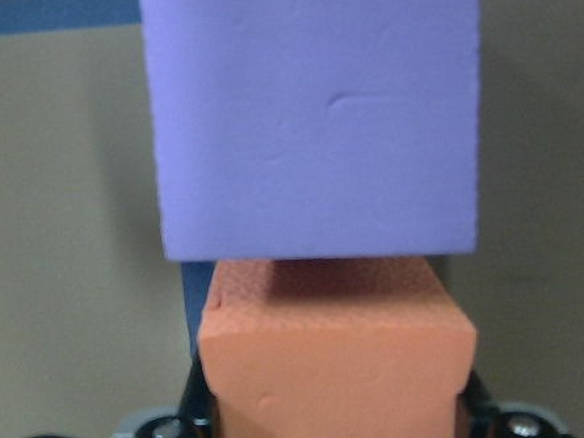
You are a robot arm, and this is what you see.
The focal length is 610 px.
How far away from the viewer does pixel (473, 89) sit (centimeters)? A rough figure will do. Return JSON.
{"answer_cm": 11}

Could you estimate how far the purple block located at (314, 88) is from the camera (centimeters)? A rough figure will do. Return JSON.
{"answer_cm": 11}

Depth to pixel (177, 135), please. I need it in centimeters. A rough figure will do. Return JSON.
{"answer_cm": 11}

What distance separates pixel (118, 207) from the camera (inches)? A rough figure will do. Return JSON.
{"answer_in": 7}

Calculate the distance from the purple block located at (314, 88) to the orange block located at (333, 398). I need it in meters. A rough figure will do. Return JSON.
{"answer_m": 0.07}

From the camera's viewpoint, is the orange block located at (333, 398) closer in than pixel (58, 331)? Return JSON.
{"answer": true}

